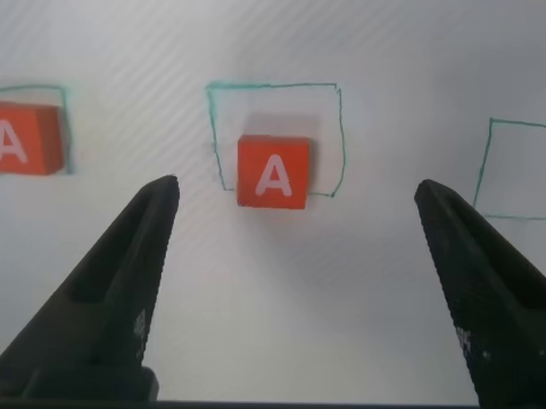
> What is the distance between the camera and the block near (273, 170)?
15.6 cm
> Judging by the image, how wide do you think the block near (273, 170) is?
3.0 cm
